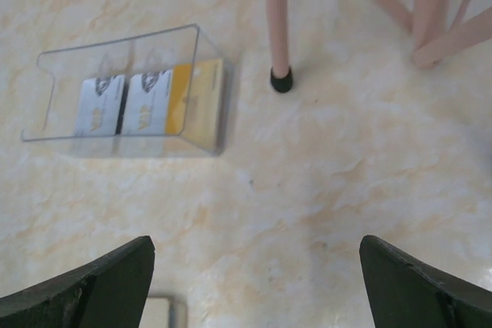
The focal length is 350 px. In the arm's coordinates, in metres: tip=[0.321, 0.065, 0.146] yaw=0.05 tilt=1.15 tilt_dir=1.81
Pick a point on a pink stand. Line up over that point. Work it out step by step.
Pink stand: at (418, 19)
Spot straight below the gripper: (327, 261)
Gap right in the picture ≈ 0.078 m
Gap up in the picture ≈ 0.133 m
Picture right, in the arm's axes = (cos(yaw), sin(yaw)) = (cos(0.05), sin(0.05)) = (0.999, 0.050)
Picture up, in the arm's axes = (-sin(yaw), cos(yaw)) = (-0.050, 0.999)
Move = gap right × picture right + gap up × picture up = 0.078 × (0.999, 0.050) + 0.133 × (-0.050, 0.999) = (0.071, 0.137) m
Target = tip + move = (0.321, 0.065) + (0.071, 0.137) = (0.392, 0.202) m
Length of the move = √(0.071² + 0.137²) = 0.154 m
Lined up already (within 0.02 m)? 0.154 ≥ 0.02, so no
